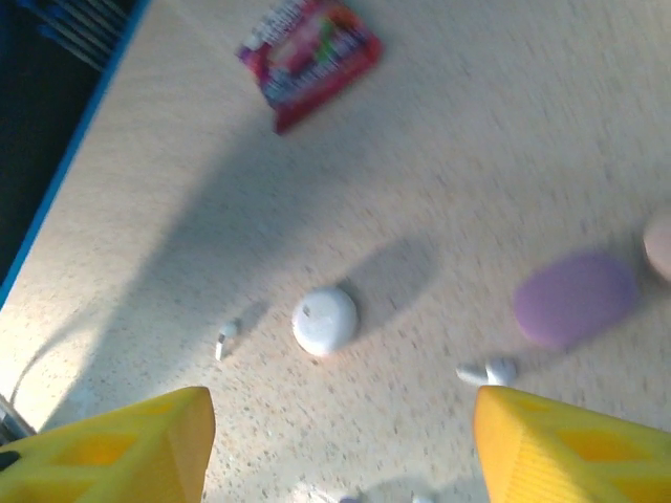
farther target (the point at [539, 63], the point at [116, 168]) ... the point at [116, 168]
farther from camera (the point at [20, 371] vs the point at [44, 107]) ... the point at [44, 107]
the point at [51, 379] vs the point at [343, 403] closest ... the point at [343, 403]
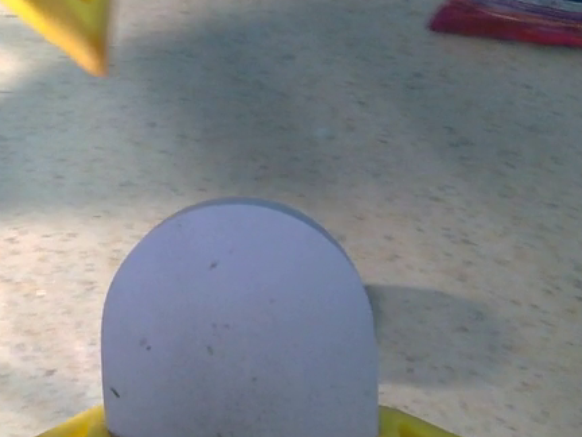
farther target (the point at [322, 274], the point at [70, 408]) ... the point at [70, 408]
farther from camera (the point at [508, 41] vs the point at [547, 341]) ... the point at [508, 41]
the point at [442, 215] vs the point at [247, 212] closest ... the point at [247, 212]
